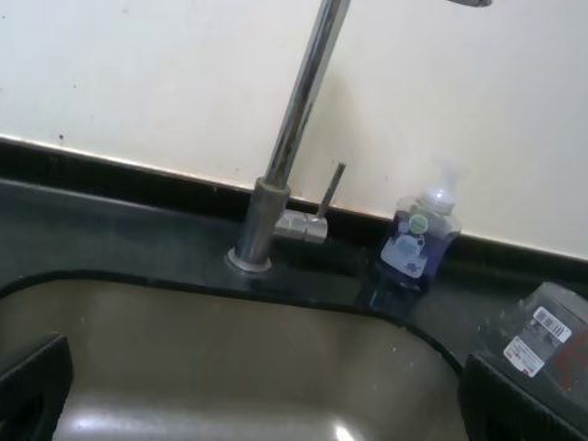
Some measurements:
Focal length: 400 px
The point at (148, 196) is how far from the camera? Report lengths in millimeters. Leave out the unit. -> 461
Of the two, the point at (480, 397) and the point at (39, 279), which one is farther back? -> point at (39, 279)
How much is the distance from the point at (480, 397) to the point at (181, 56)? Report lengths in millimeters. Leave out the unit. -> 423
